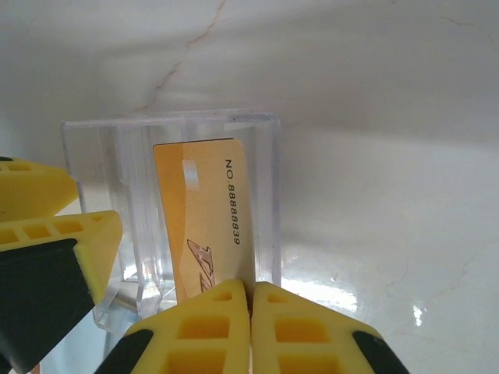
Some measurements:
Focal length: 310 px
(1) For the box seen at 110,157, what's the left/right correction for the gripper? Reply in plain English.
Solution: For the fingers to line up with the box seen at 110,157, the hand should shift 8.5 centimeters left.
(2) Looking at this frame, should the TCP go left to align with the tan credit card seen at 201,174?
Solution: yes
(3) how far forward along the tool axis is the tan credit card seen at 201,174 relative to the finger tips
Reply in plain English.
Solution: Counting only the direction the gripper points, the tan credit card seen at 201,174 is ahead of the jaw tips by 2.2 centimeters.
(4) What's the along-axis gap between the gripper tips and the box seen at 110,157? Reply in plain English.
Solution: The remaining forward travel before the fingers are even with the box seen at 110,157 is 10.2 centimeters.
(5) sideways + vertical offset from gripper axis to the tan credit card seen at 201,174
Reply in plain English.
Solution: To center the tan credit card seen at 201,174 on the tool axis, the gripper moves 1.7 centimeters left and 3.1 centimeters up.
